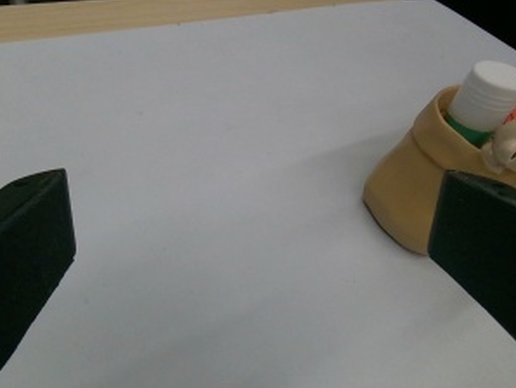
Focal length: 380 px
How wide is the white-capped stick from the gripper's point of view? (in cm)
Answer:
2.5 centimeters
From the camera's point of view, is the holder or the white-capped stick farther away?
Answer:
The holder
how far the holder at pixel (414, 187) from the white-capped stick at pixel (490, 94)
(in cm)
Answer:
6.0 centimeters
